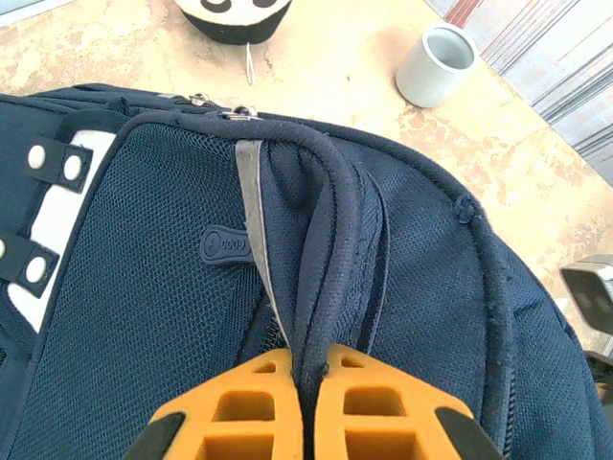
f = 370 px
### How far from the camera would you say the spot at pixel x=462, y=228 is, in centimeters? Round it. Tell me briefly.
Somewhere near 11 cm.

### is the spot at pixel x=464, y=19 nearer to camera compared to the spot at pixel x=597, y=25
Answer yes or no.
no

### Distance between the spot at pixel x=597, y=25 and the spot at pixel x=288, y=336 please
Give it in centimeters. Round it. Tell me briefly.
Around 64 cm, point to point.

### What is the Euclidean distance between the spot at pixel x=464, y=19 and the spot at pixel x=462, y=228, in centimeters? Round it. Tell me briefly.
Around 64 cm.

### Say whether the spot at pixel x=19, y=17 is located less than 80 cm from the camera that shot this. Answer yes or no.
yes

